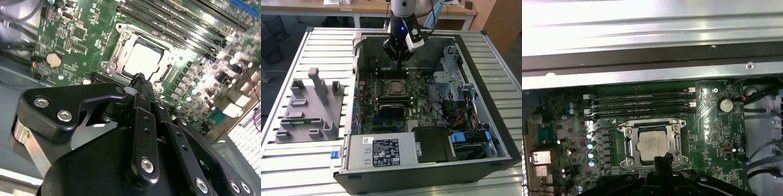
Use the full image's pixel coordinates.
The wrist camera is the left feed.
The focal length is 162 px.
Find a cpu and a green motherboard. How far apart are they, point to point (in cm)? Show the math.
Cpu: pixel (142, 60), depth ≈ 22.3 cm
Green motherboard: pixel (73, 37), depth ≈ 21.8 cm
Gap across the image ≈ 9.9 cm
Depth gap = 22.3 − 21.8 = 0.5 cm
Total distance = √(gap across the image² + depth gap²) = √(9.9² + 0.5²) = 9.9 cm
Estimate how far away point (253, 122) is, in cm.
21.5
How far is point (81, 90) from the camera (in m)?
0.096
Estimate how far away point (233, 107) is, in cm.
23.3
